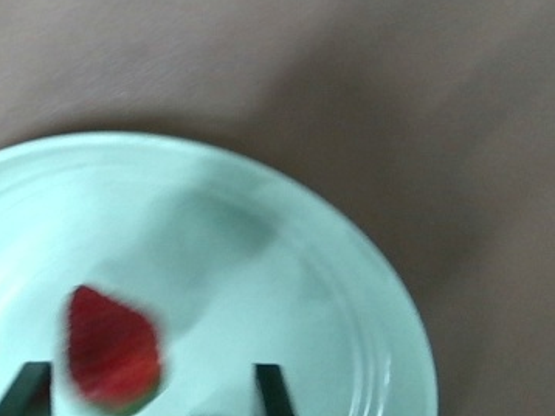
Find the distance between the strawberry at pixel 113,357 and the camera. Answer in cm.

about 18.2 cm

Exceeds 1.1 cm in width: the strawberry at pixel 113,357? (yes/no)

yes

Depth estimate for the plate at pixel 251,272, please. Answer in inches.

about 7.9 in

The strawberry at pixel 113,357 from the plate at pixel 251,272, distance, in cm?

about 5.3 cm

